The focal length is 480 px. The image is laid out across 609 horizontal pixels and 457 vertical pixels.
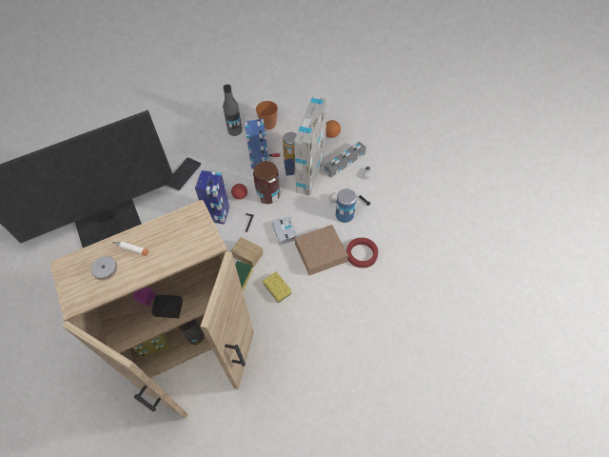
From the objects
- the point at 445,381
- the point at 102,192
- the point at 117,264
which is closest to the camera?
the point at 117,264

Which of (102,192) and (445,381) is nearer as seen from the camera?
(445,381)

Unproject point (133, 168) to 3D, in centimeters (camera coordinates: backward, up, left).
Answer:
(-158.1, 20.1, 56.8)

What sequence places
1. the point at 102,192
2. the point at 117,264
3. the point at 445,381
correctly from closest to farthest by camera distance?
the point at 117,264
the point at 445,381
the point at 102,192

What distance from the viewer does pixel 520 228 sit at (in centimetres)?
171.3

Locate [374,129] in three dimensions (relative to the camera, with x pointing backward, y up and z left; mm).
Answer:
(-1960, 395, -279)

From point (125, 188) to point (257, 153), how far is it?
0.489 m

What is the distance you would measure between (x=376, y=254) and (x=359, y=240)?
77mm

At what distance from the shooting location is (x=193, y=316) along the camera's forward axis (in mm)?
1265

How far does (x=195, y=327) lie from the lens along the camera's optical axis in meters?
1.399

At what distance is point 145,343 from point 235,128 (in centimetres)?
92.2

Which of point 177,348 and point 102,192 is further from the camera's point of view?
point 102,192

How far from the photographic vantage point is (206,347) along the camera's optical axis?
1488 mm

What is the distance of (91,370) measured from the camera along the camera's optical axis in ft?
4.775

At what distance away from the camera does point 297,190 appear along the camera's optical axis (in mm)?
1790

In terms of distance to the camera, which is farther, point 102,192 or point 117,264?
point 102,192

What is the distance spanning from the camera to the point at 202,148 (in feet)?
6.303

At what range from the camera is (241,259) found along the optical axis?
163.5 centimetres

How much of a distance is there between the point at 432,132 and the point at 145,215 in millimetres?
1158

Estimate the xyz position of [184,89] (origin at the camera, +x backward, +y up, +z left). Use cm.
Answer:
(-210.0, 61.3, 52.9)

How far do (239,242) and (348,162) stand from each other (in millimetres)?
532

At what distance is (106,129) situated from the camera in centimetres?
140.8

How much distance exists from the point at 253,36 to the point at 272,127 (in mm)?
600
